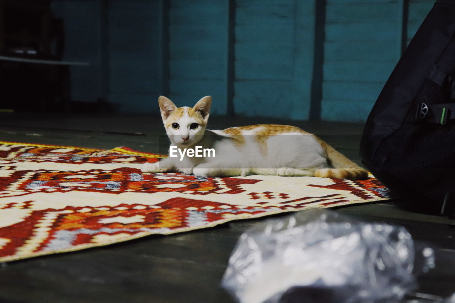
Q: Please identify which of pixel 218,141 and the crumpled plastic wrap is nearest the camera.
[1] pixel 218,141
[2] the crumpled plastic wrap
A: [2] the crumpled plastic wrap
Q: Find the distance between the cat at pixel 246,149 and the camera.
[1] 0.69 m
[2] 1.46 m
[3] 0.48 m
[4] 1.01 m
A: [2] 1.46 m
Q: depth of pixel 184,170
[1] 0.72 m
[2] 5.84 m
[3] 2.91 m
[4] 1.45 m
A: [4] 1.45 m
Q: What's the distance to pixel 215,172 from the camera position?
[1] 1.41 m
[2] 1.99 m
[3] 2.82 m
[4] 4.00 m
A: [1] 1.41 m
